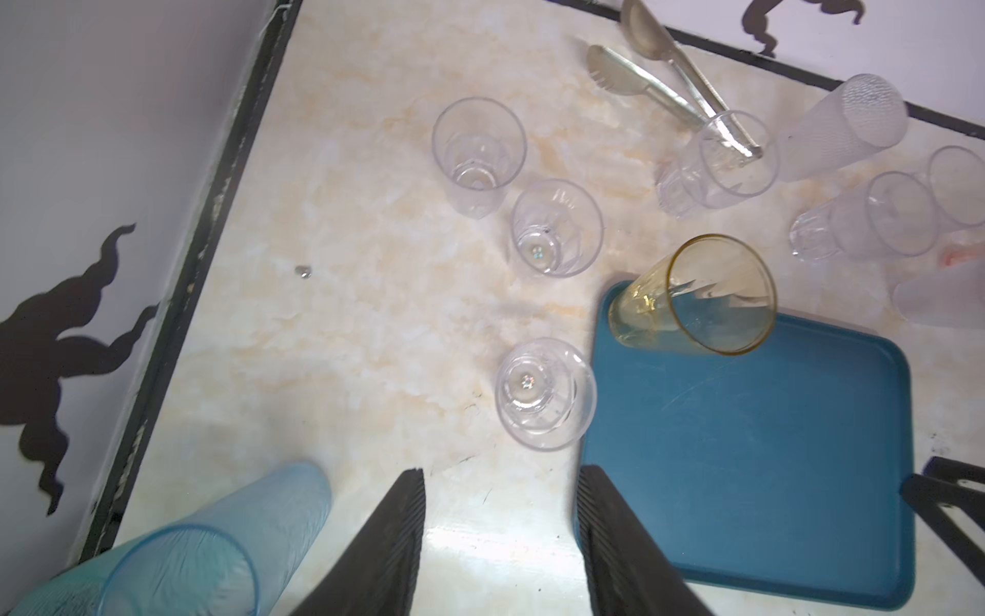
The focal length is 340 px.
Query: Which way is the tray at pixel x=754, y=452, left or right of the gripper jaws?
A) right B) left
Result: A)
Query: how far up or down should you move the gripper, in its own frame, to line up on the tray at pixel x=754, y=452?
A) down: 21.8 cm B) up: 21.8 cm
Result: A)
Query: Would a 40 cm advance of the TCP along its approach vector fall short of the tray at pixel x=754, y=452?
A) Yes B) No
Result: B)
